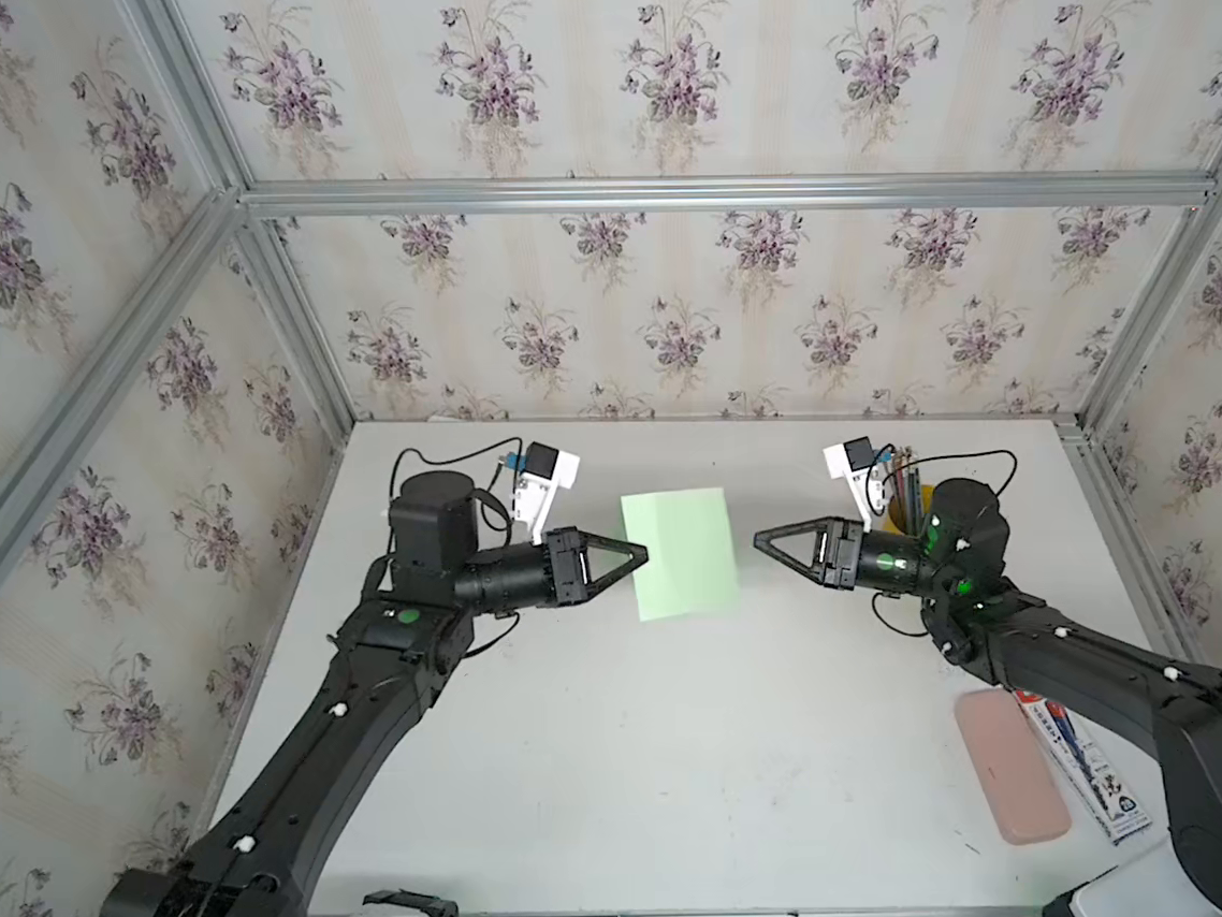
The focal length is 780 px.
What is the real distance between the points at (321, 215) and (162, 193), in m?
0.189
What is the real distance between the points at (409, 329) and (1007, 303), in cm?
86.8
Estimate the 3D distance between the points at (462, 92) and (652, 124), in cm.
22.0
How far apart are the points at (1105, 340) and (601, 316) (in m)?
0.750
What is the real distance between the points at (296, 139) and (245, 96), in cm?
6.4
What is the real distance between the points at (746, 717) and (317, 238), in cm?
83.6
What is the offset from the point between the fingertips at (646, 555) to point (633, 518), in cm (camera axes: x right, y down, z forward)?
-1.4, -3.5, 1.0
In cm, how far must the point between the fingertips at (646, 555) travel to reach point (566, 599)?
10.5
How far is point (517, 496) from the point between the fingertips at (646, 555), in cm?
13.0
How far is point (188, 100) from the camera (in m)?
0.849
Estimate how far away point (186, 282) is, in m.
0.830
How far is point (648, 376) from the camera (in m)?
1.214
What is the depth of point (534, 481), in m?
0.693
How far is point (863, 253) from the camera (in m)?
1.070
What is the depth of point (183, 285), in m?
0.826
